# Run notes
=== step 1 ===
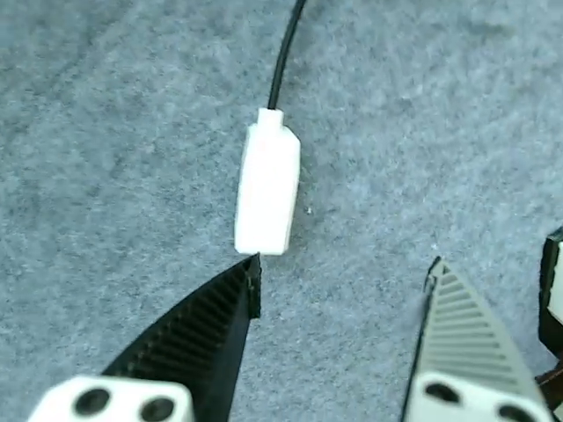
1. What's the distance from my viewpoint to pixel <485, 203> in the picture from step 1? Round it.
About 8 in from the camera.
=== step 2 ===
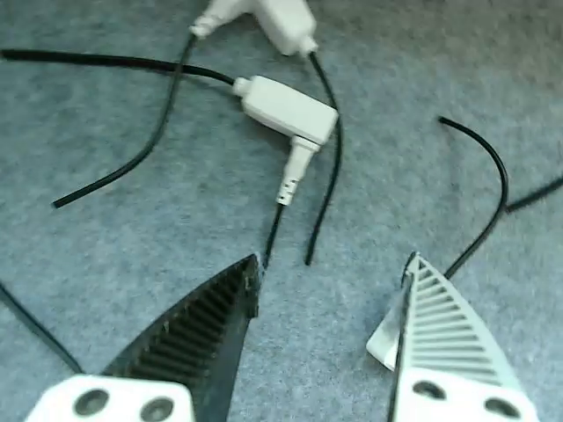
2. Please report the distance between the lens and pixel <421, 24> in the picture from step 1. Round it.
That's 6 in.
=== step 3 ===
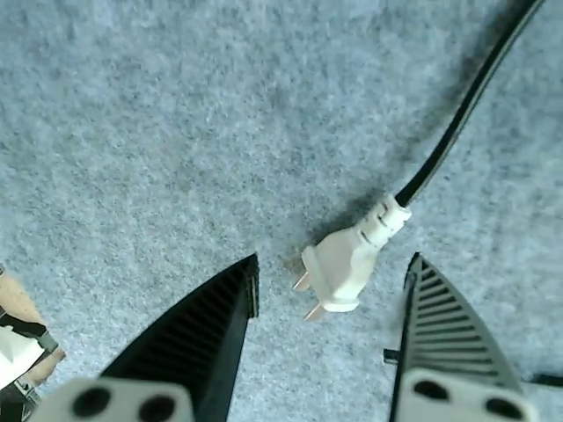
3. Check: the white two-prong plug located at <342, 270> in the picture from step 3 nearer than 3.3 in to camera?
No
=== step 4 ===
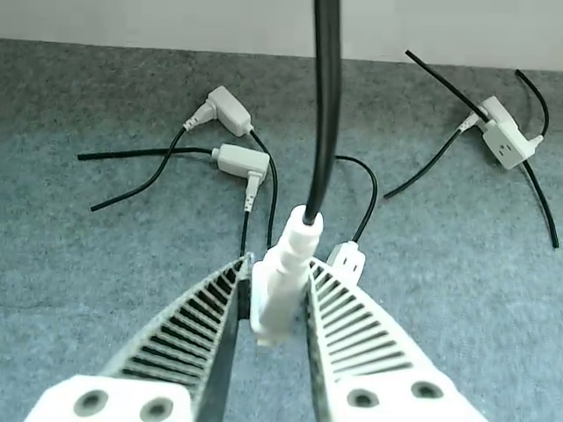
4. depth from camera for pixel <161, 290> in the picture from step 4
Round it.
About 14 in.
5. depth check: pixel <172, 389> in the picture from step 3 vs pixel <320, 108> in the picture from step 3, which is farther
Pixel <320, 108> in the picture from step 3.
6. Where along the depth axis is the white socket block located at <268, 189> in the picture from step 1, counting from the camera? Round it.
Approximately 6 in.
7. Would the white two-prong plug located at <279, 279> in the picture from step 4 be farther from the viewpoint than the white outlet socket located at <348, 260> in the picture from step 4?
No
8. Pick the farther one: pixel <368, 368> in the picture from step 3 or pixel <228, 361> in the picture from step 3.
Pixel <368, 368> in the picture from step 3 is the farther one.
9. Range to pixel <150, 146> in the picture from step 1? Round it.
Depth: 6 in.
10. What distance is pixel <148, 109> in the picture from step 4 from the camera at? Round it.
I'd estimate 17 in.
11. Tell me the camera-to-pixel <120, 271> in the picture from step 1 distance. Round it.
Estimated at 7 in.
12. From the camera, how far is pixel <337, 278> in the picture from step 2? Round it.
Roughly 9 in.
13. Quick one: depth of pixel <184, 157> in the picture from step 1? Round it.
7 in.
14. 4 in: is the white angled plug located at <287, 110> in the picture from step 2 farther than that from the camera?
Yes
